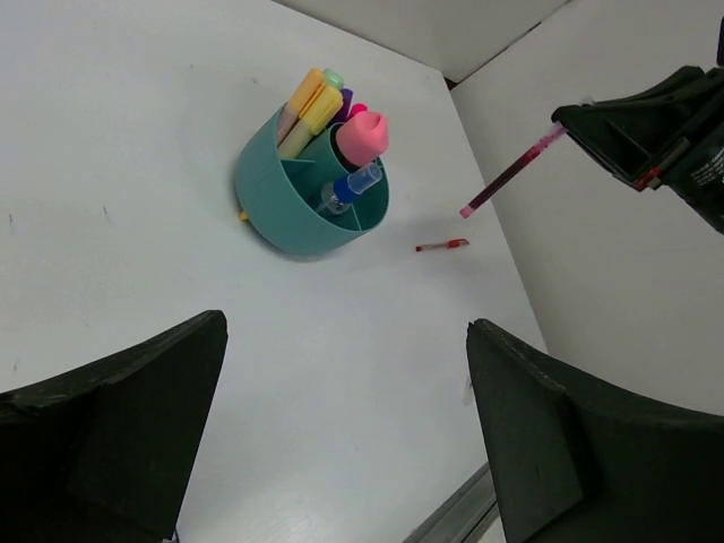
The image puts the blue-capped bottle located at (351, 188) at a depth of thirty-eight centimetres.
The depth of point (344, 416) is forty-seven centimetres.
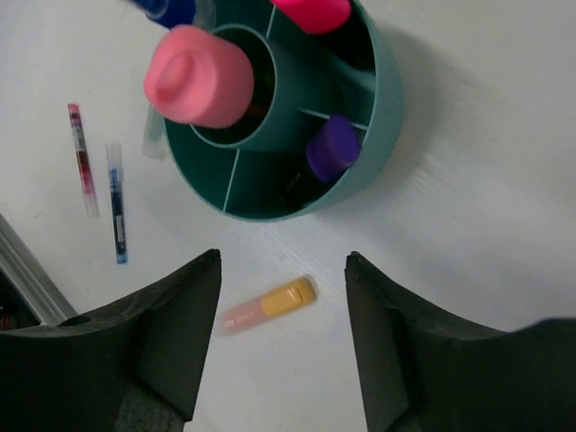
The image puts the purple-capped marker located at (331, 148) at a depth of eighteen centimetres.
The depth of the organizer located at (385, 99) is eighteen centimetres.
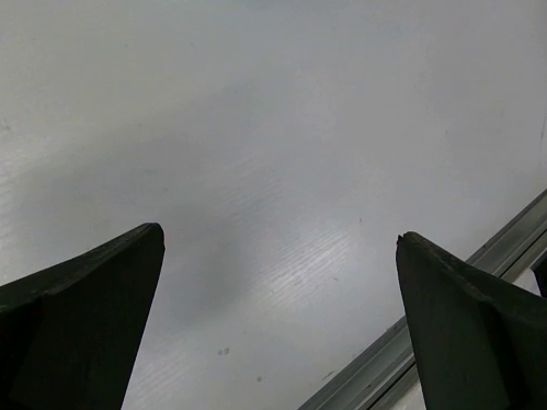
The image puts point (433, 252) at a depth of twelve centimetres.
The depth of point (466, 303) is nine centimetres.
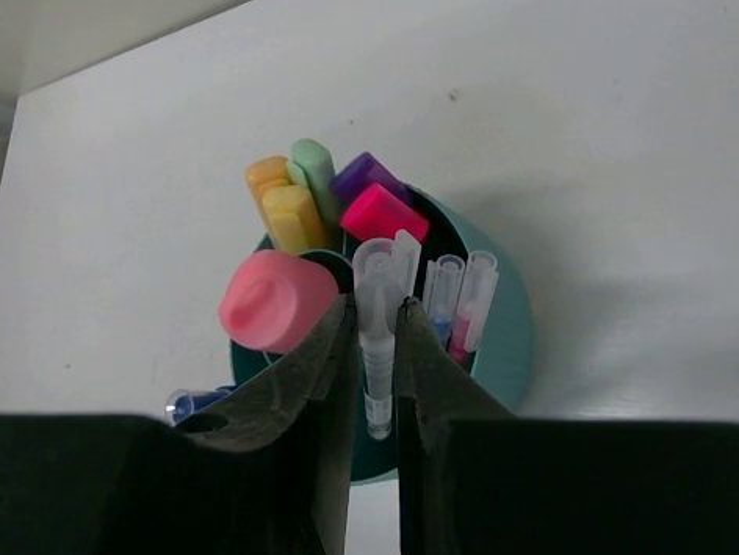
The image puts point (509, 378) at a depth of thirty centimetres.
The depth of point (71, 348) is fifty-eight centimetres.
